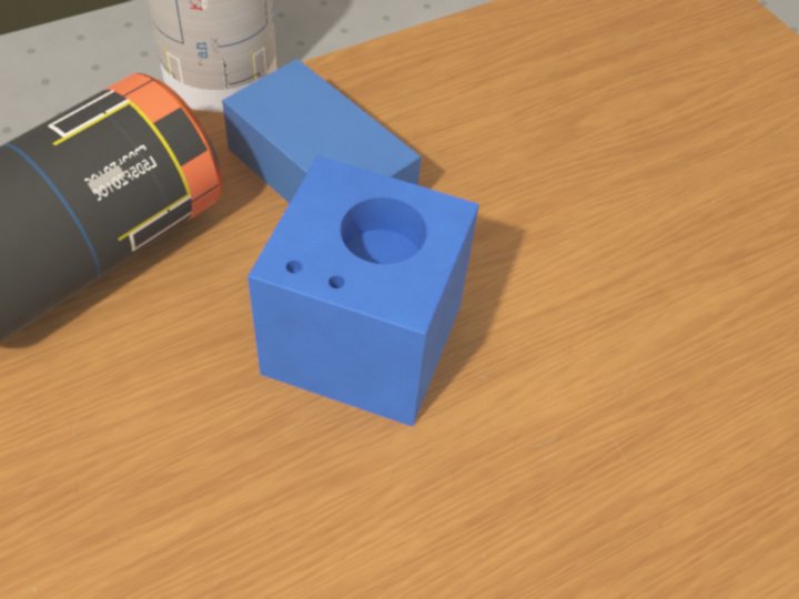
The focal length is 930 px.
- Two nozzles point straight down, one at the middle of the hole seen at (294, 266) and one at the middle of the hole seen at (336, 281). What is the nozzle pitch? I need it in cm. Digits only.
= 1.7
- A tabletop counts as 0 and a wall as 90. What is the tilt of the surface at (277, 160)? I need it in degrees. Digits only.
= 90
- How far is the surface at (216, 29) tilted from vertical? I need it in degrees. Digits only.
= 0
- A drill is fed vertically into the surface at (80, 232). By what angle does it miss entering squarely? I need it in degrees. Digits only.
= 63
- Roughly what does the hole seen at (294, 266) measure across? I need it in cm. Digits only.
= 0.6
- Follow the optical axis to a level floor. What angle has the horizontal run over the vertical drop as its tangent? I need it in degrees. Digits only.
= 36
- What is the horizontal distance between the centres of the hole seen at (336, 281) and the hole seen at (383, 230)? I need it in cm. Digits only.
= 3.0
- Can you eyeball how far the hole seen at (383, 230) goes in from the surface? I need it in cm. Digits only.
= 1.9
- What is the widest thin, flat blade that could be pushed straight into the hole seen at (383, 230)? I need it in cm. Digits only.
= 3.3
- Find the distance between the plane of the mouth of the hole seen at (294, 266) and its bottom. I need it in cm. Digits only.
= 0.5
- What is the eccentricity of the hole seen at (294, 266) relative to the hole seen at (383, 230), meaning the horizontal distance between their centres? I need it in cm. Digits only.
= 3.7
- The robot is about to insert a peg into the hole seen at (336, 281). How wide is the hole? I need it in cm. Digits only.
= 0.6
